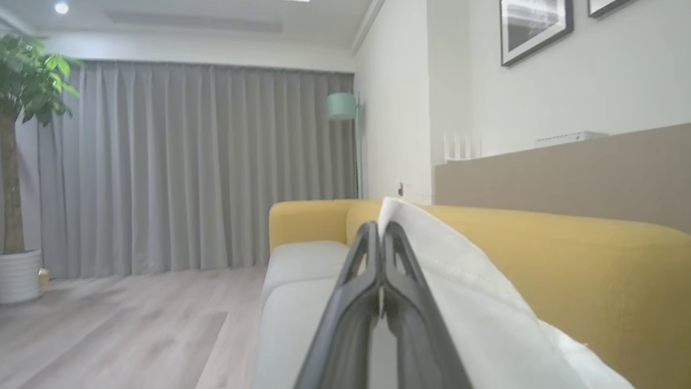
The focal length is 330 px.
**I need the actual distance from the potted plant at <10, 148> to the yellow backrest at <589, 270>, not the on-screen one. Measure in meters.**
3.61 metres

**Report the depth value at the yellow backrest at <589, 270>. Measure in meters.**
0.56 metres

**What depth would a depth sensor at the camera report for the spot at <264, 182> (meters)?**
3.66 metres

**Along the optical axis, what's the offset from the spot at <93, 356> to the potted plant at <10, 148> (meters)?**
0.95 metres

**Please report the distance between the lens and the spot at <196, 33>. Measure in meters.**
3.51 metres

